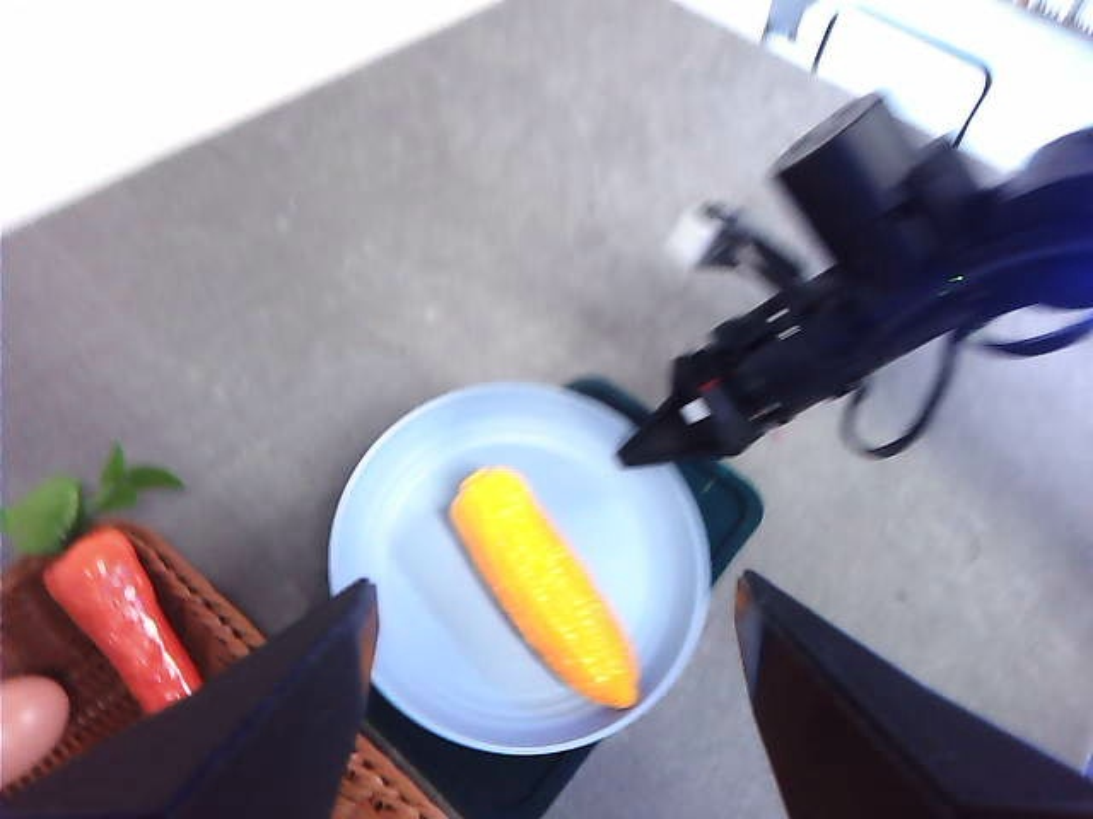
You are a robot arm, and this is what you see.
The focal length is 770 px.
Which way across the photo must the carrot be dragged so that it reaches the corn? Choose right or left.
A. right B. left
Answer: A
If the robot picked up the carrot, which horizontal direction would it need to carry it to reach the plate at x=412, y=563?
A. right B. left
Answer: A
I need to know whether the corn is too wide for fingers that open to 9 cm. Is it?
A. No B. Yes
Answer: A
